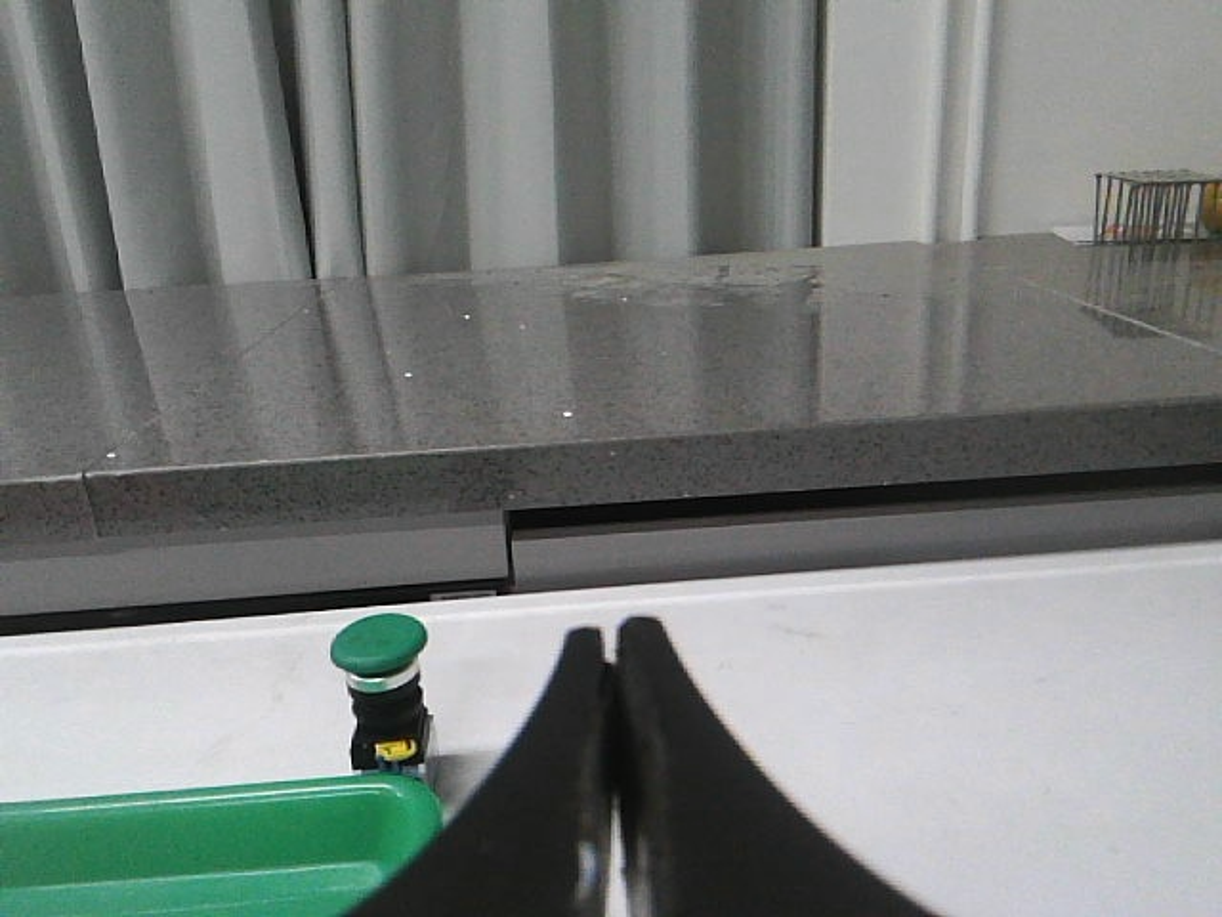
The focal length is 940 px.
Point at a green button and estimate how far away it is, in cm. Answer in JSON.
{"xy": [379, 644], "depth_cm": 38.0}
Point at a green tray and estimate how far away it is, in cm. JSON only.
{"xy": [298, 849], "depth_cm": 37.2}
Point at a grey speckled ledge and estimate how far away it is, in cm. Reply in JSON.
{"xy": [201, 409], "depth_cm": 62.9}
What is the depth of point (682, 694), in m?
0.093
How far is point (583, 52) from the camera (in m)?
1.068
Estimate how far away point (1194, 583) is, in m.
0.539
